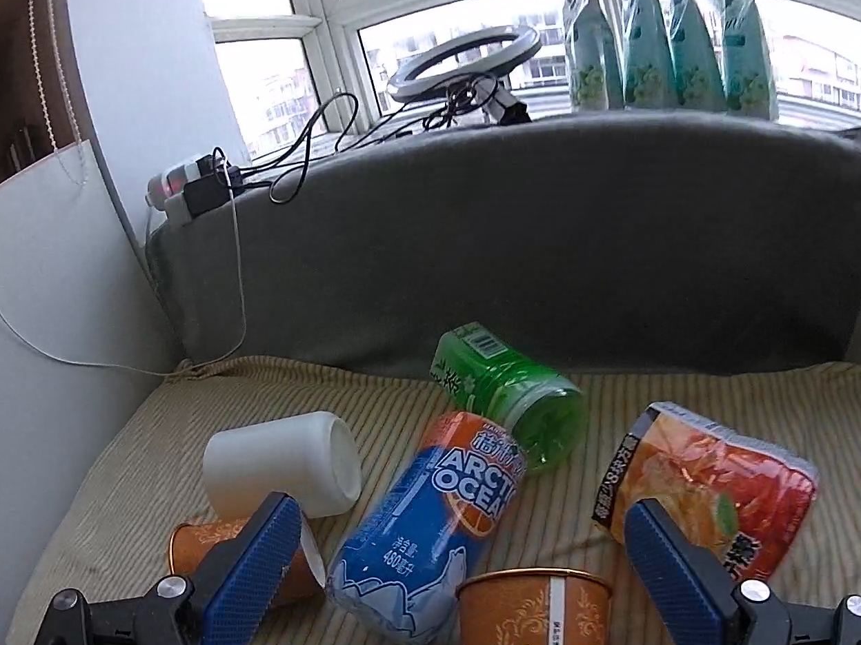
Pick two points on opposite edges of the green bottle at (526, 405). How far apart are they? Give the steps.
Actual size ≈ 12.6 cm
Opposite edges: (444, 333), (573, 447)
Size in pixels = √((573 − 444)² + (447 − 333)²) = 172 px
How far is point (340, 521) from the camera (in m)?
0.278
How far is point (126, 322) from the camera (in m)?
0.472
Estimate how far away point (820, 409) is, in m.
0.232
